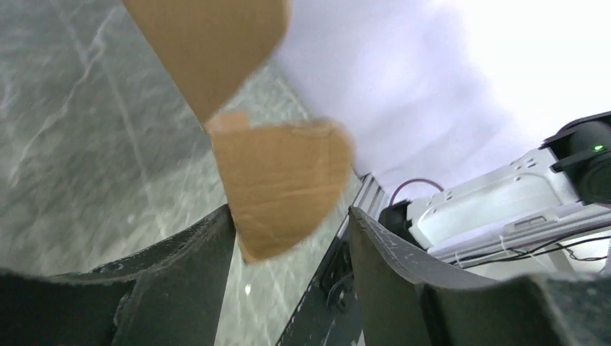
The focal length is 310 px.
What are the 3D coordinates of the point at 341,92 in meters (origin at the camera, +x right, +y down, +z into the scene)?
(0.087, -0.193, 0.730)

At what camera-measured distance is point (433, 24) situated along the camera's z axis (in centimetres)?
59.8

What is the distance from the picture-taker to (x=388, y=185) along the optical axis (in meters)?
0.792

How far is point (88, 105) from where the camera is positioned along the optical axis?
13.47 inches

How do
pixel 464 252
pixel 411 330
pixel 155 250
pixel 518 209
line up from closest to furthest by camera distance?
pixel 411 330
pixel 155 250
pixel 518 209
pixel 464 252

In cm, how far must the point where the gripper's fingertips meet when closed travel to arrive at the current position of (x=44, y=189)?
26.3

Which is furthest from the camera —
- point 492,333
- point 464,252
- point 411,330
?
point 464,252

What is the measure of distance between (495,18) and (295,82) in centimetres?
42.6

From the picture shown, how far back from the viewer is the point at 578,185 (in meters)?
0.335

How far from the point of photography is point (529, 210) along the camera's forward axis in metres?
0.377

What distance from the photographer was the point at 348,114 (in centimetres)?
74.8

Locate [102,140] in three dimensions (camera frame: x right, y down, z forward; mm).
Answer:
(-220, -38, 336)

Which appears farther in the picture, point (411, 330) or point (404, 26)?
point (404, 26)

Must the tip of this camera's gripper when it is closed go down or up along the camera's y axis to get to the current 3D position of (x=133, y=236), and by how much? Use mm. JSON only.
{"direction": "down", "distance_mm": 45}

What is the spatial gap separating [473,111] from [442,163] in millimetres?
131

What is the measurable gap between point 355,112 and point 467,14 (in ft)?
0.944

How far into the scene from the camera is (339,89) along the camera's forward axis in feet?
2.391

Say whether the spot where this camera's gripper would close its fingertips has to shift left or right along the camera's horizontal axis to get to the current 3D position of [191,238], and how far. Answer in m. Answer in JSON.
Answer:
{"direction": "left", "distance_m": 0.031}

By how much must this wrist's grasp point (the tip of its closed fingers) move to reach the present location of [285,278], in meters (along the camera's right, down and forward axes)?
(-0.021, 0.129, 0.290)

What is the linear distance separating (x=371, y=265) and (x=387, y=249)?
12 mm

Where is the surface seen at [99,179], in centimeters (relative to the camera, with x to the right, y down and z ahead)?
(-21.0, 0.5, 31.6)

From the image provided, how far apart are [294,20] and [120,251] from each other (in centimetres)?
60.4

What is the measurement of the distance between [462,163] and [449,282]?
2.326 feet

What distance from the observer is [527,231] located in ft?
2.186

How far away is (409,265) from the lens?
0.260 ft

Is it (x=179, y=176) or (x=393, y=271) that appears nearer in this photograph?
(x=393, y=271)

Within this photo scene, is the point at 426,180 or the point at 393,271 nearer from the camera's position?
the point at 393,271
